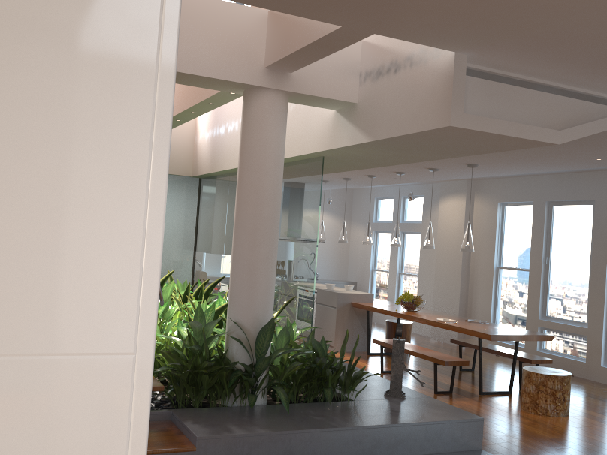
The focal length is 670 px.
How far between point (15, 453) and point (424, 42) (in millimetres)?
3310

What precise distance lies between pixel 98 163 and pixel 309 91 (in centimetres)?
383

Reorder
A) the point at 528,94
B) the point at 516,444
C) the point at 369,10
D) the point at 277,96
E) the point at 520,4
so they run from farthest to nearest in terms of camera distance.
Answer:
the point at 516,444 → the point at 277,96 → the point at 528,94 → the point at 369,10 → the point at 520,4

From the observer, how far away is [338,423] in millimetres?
4297

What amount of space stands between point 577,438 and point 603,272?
3373mm

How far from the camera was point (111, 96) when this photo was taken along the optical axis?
1064 mm

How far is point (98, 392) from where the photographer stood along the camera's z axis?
41.8 inches

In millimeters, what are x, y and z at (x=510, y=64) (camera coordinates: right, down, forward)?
(1282, -1008, 4123)

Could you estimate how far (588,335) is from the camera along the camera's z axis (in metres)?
8.67

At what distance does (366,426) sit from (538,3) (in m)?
2.70

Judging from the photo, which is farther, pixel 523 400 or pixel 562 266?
pixel 562 266

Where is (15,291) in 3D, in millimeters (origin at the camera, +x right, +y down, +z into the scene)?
(-436, 97, 1006)

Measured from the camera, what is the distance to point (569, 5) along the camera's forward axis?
3.09 metres

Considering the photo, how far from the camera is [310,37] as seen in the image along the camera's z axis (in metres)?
3.96

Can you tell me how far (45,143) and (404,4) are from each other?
2.56 meters

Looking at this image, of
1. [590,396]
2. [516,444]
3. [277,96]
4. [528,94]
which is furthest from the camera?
[590,396]

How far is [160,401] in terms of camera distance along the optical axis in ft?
15.0

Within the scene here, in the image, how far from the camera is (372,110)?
15.6 feet

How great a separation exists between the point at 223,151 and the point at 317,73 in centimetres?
307

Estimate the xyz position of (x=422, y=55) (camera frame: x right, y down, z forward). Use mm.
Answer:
(758, -1093, 4234)

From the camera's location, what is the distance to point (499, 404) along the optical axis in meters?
6.84

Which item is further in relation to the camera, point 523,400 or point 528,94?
point 523,400

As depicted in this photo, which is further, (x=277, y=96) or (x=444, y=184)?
(x=444, y=184)
